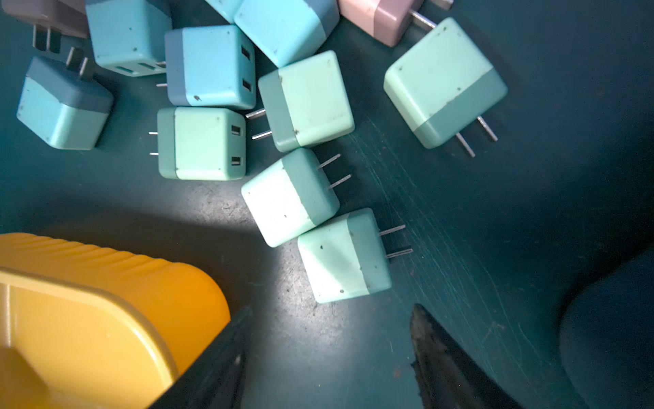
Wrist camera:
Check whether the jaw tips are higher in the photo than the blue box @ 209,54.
no
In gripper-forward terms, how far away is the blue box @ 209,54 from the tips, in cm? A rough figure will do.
9 cm
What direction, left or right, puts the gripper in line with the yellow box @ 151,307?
left
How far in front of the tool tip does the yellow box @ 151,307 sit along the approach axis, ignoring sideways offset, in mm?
14 mm
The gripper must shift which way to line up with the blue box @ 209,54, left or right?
left
